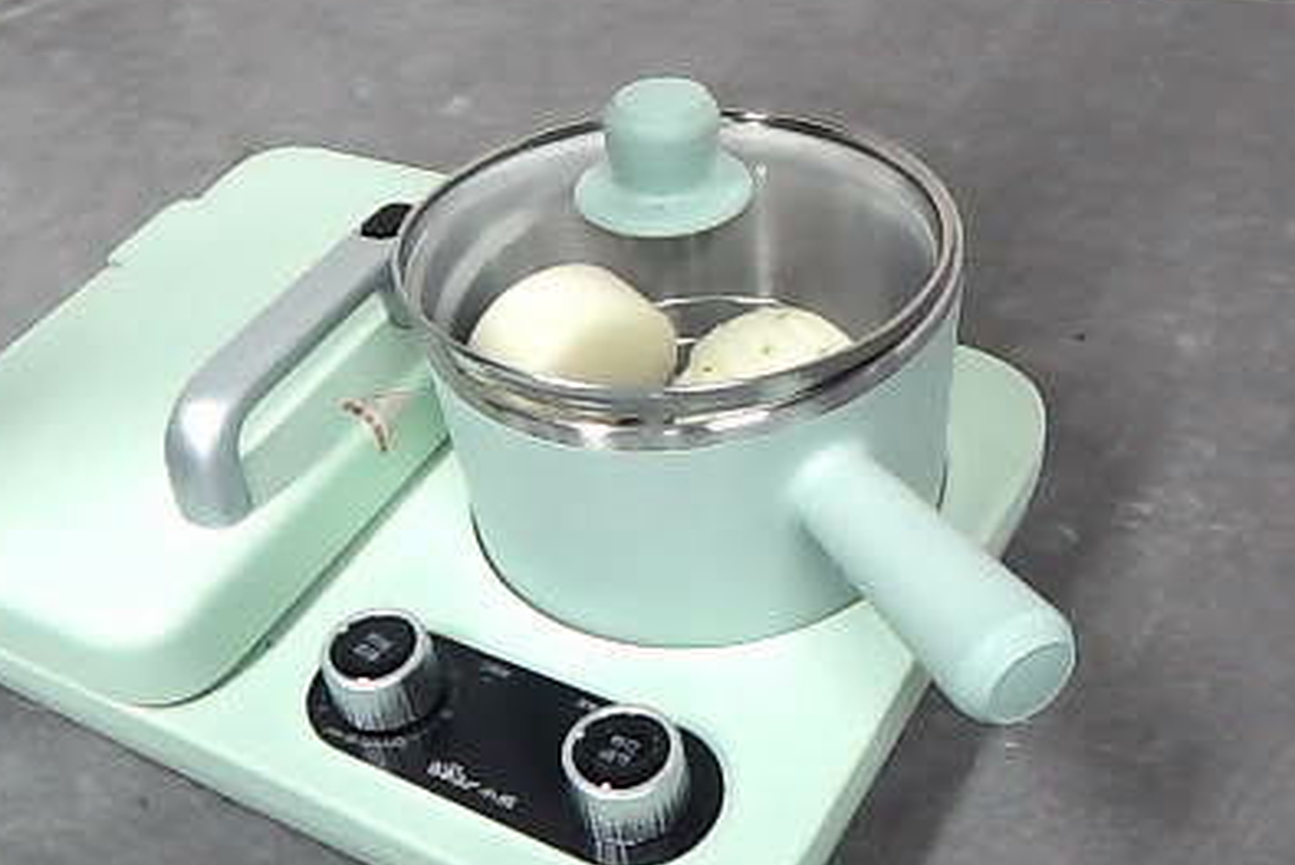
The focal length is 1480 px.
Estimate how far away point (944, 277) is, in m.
0.399
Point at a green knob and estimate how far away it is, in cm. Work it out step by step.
Location: (665, 179)
Edge pixels: (663, 80), (663, 235)
Span in pixels = 235 - 80 = 155 px
Real span ~ 4.1 cm
Depth = focal length * real span / span in pixels = 1480 * 4.1 / 155 = 39.1 cm
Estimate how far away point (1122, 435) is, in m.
0.546
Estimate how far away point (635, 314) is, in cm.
44.3
